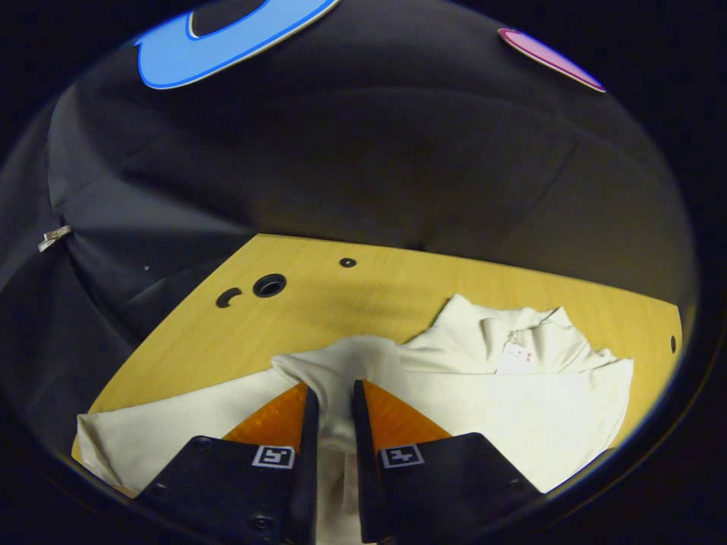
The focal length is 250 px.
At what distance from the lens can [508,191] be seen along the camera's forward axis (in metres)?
0.224

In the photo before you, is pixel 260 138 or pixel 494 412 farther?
pixel 260 138

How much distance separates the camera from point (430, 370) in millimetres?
198

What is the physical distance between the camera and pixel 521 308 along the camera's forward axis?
0.259 metres

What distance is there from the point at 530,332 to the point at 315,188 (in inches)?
13.35

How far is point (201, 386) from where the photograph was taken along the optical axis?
0.192 m

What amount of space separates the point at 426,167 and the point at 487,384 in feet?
0.811

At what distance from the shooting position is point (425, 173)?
0.241 metres

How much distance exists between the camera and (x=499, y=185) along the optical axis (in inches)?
8.73

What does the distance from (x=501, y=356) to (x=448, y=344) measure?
6.3cm

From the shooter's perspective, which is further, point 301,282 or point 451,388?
point 301,282

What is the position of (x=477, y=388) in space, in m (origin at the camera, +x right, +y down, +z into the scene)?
(0.102, 0.110, 0.170)

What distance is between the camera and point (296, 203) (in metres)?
0.337

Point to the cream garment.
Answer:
[525, 401]

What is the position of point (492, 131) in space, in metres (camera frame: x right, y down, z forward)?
(0.130, -0.152, 0.170)

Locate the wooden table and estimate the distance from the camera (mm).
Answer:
[328,303], 296 mm

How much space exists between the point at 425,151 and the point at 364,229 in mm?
165

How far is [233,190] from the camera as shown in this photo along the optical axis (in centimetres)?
31.7

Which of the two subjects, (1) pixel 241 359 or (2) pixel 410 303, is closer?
(1) pixel 241 359
